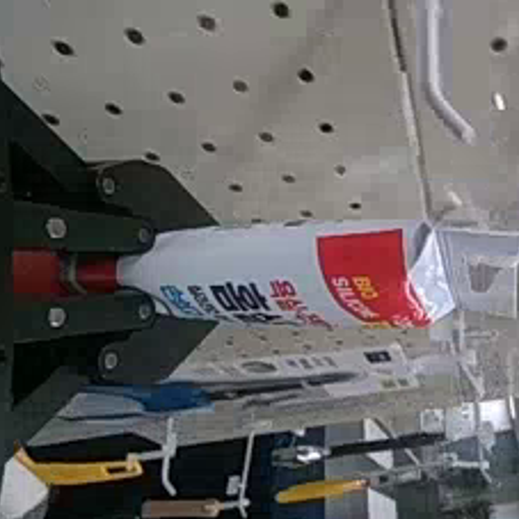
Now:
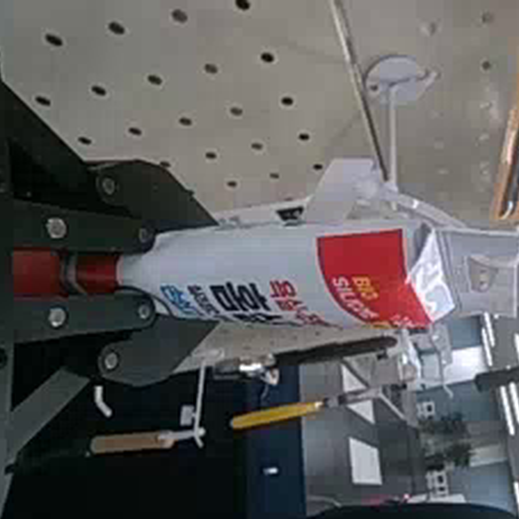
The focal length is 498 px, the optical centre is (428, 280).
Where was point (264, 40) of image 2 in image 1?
[355, 194]
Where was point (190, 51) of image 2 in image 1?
[293, 202]
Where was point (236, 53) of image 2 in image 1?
[330, 203]
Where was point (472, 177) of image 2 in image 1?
out of view
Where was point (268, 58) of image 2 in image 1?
[356, 206]
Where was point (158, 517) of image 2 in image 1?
out of view
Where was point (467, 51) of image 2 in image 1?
out of view
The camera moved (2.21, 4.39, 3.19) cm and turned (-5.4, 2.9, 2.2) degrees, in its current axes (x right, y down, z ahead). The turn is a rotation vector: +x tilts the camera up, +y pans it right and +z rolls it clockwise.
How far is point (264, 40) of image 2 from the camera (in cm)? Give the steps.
Same point in image 1: (355, 194)
Lens distortion: small
Corrected for the turn = (355, 194) rotated by (5.4, -2.9, -2.2) degrees = (323, 147)
Parallax in y = 147 - 40 = 107 px
Pixels from centre = 147 - 280 = -133 px
Depth = (focal length · move down - pixels from centre · move ahead) / parallax = (498 · 4.39 - (-133) · 3.19) / 107 = (2186.22 - (-424.27)) / 107 = 2610.49 / 107 = 24.4 cm
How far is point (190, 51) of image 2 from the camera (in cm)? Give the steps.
Same point in image 1: (293, 202)
Lens distortion: small
Corrected for the turn = (293, 202) rotated by (5.4, -2.9, -2.2) degrees = (259, 157)
Parallax in y = 157 - 51 = 106 px
Pixels from centre = 157 - 280 = -123 px
Depth = (focal length · move down - pixels from centre · move ahead) / parallax = (498 · 4.39 - (-123) · 3.19) / 106 = (2186.22 - (-392.37)) / 106 = 2578.59 / 106 = 24.3 cm
